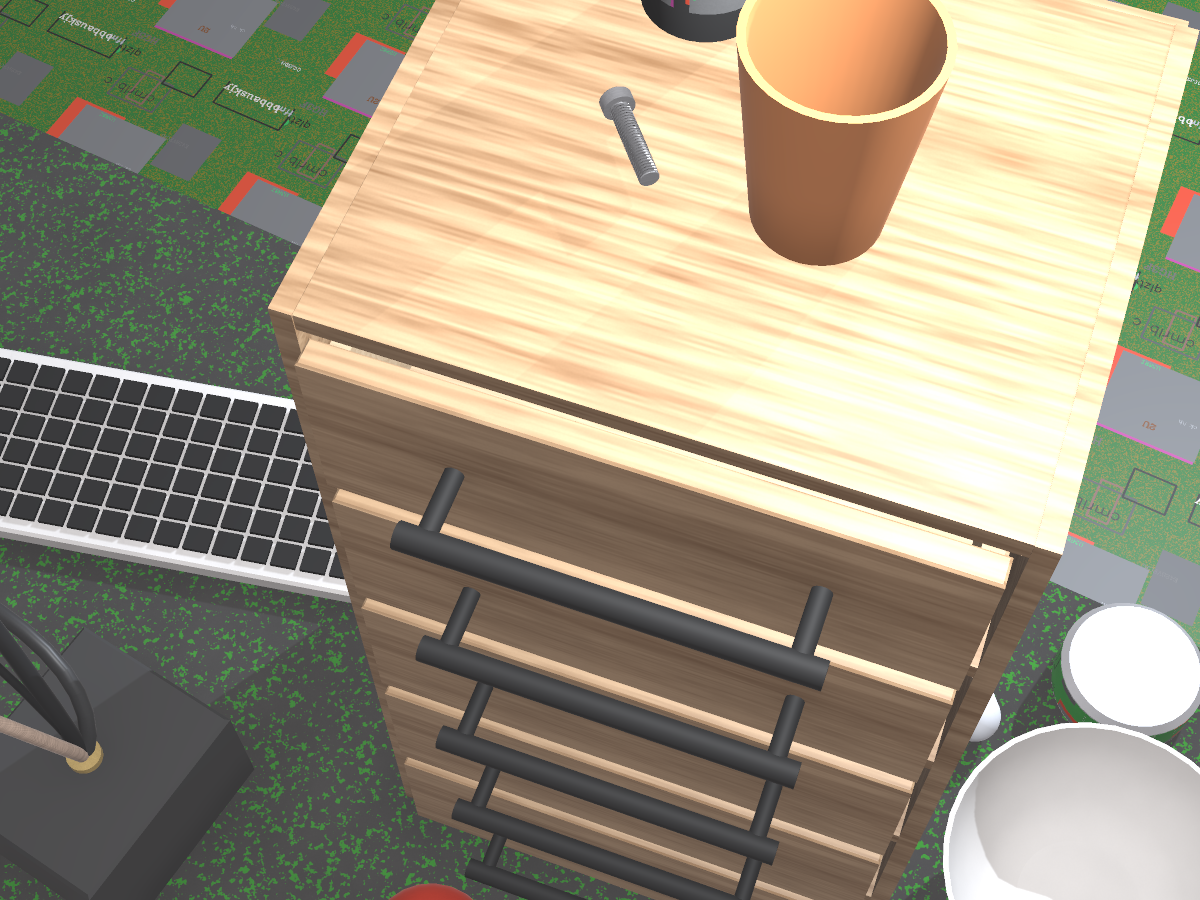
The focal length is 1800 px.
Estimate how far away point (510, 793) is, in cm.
96.3
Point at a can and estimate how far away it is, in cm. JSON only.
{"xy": [1128, 671], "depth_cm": 106.5}
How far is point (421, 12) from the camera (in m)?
2.370
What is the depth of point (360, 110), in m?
2.288
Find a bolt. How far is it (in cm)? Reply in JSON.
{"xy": [629, 132], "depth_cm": 64.7}
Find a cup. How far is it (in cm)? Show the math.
Position in the image: (826, 159)
Edges: (743, 133), (924, 133)
Apparent span = 924 - 743 = 181 px
Physical span ≈ 5.8 cm
Distance = focal length · physical span / apparent span = 1800 · 5.8 / 181 = 57.7 cm
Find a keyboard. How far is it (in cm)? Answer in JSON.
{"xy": [162, 475], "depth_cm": 115.2}
